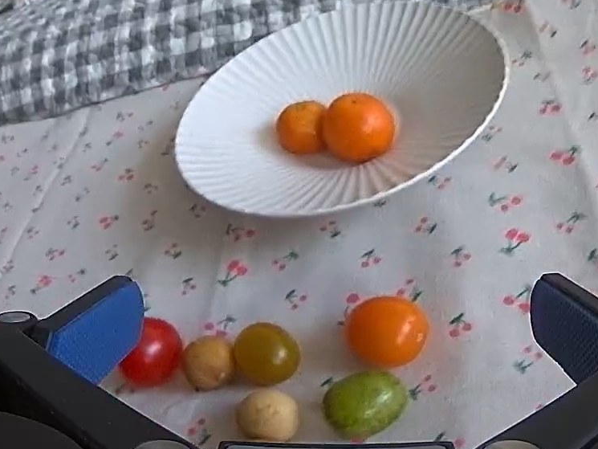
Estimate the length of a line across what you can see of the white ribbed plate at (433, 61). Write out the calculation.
Physical span ≈ 20.7 cm
Opposite edges: (177, 164), (504, 55)
Span in pixels = sqrt((504 - 177)^2 + (164 - 55)^2) = 345 px
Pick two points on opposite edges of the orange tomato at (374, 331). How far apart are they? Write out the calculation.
Physical span ≈ 3.7 cm
Opposite edges: (345, 331), (429, 331)
Span in pixels = 429 - 345 = 84 px
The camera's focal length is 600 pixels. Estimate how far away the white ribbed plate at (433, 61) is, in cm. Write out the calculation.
Depth = focal length * physical span / span in pixels = 600 * 20.7 / 345 = 36.0 cm
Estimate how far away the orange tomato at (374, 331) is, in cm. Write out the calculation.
Depth = focal length * physical span / span in pixels = 600 * 3.7 / 84 = 26.4 cm
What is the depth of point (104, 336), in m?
0.105
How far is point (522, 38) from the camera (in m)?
0.417
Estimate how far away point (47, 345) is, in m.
0.087
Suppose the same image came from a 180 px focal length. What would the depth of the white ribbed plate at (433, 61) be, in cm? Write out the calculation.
Depth = focal length * physical span / span in pixels = 180 * 20.7 / 345 = 10.8 cm
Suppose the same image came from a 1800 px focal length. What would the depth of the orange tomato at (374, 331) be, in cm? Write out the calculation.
Depth = focal length * physical span / span in pixels = 1800 * 3.7 / 84 = 79.3 cm
